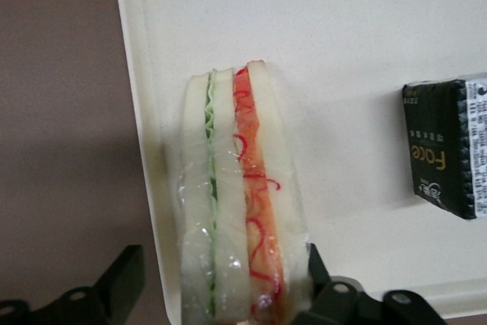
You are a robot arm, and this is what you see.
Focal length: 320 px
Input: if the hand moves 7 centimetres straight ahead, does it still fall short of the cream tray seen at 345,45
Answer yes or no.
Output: No.
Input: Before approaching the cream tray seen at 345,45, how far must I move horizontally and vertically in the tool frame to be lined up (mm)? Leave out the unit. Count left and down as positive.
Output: -64, -110
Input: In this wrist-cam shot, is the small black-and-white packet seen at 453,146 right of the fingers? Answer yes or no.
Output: Yes.
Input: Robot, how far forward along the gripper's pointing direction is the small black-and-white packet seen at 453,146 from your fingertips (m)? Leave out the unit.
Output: 0.009
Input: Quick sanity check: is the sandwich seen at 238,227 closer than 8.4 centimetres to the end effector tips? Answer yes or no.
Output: Yes.
